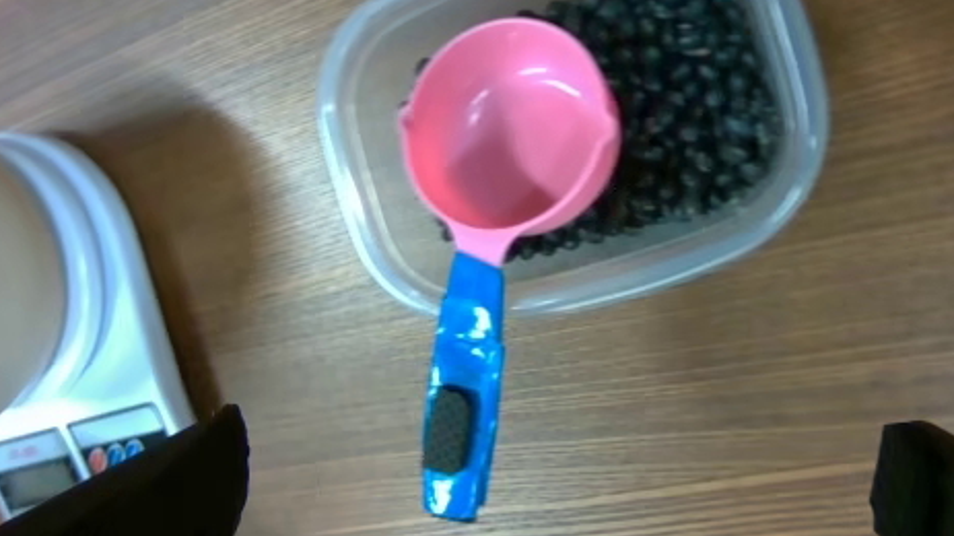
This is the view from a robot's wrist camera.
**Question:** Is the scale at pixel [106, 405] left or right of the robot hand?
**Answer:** left

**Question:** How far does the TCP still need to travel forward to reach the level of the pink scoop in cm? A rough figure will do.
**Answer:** approx. 17 cm

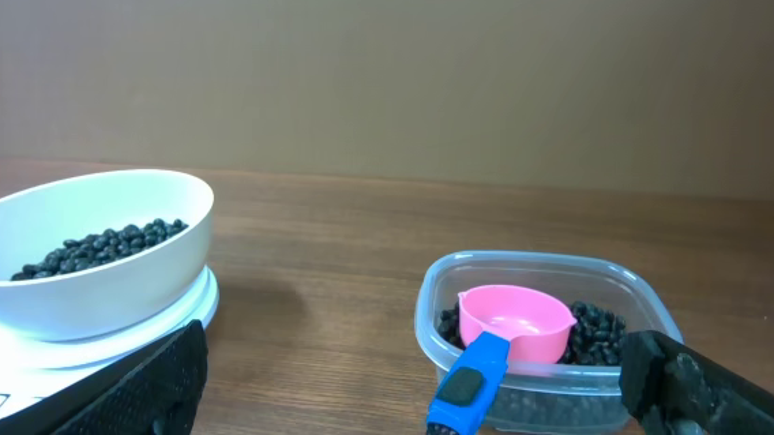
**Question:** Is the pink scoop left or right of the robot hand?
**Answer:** right

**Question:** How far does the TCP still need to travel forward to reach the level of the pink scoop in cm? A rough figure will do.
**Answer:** approx. 18 cm

